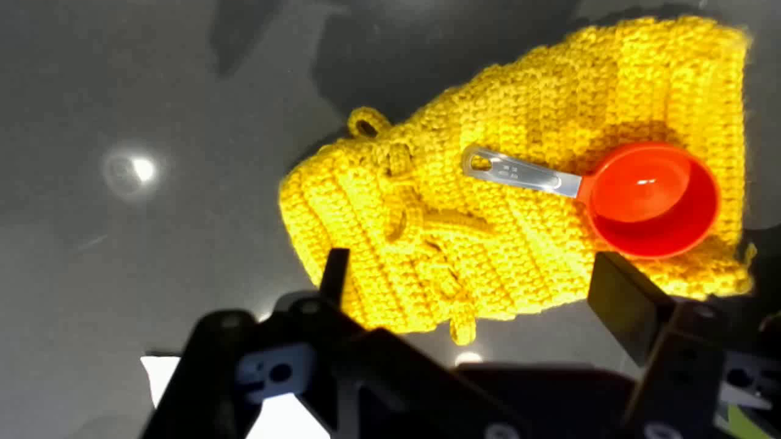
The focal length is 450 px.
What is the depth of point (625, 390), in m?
0.089
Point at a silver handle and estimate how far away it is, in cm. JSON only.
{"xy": [516, 172], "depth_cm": 26.7}
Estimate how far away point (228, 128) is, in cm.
31.7
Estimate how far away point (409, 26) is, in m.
0.277
